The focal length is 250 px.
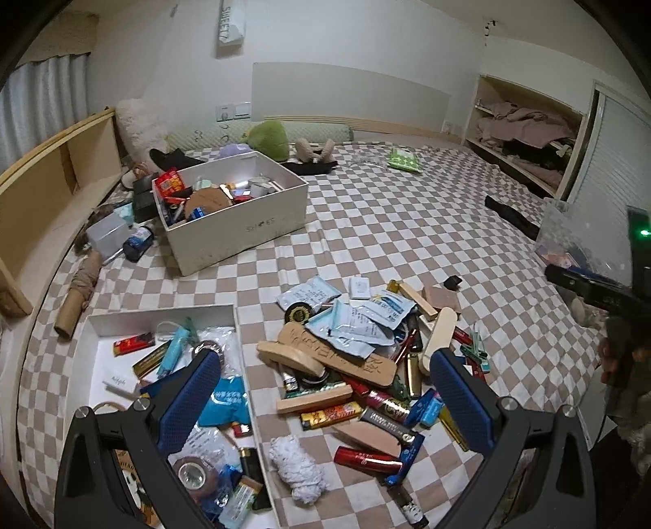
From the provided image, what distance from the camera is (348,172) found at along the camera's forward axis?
0.838 metres

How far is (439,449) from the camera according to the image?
252 millimetres

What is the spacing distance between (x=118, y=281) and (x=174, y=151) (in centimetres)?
56.3

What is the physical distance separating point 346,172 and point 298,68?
0.660 meters

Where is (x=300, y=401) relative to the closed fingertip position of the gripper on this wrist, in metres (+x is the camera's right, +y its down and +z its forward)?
(-0.027, 0.115, 0.152)

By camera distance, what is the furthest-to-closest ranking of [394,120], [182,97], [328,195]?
[394,120] → [182,97] → [328,195]

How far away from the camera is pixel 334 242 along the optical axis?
0.551m

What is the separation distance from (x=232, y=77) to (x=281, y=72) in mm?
234

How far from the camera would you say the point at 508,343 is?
0.379 m

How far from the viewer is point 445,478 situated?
0.218m

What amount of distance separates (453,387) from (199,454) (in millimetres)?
273

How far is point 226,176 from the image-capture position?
0.616 meters

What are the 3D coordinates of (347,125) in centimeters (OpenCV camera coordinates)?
(13.0, -83.2, 116.7)

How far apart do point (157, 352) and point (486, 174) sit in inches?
59.22

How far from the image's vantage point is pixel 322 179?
77.6 centimetres

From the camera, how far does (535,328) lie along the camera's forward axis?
0.403 metres

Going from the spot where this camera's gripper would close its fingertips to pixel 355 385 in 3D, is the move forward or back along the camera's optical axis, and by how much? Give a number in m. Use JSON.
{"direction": "forward", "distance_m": 0.174}

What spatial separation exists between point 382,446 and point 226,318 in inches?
11.04

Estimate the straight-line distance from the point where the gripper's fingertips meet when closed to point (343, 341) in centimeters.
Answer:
21.3

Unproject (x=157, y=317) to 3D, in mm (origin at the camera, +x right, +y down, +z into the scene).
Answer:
(-252, 58, 319)

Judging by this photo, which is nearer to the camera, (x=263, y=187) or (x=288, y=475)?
(x=288, y=475)

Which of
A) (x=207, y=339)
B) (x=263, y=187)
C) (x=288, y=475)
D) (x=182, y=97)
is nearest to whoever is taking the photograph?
(x=288, y=475)

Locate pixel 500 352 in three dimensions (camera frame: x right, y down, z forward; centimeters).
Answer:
(32.9, 13.5, 36.6)

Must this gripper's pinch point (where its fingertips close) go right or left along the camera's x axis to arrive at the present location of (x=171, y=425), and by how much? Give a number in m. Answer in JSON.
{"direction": "left", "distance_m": 0.052}

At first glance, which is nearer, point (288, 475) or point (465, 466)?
point (288, 475)

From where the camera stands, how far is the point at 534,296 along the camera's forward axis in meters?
0.479
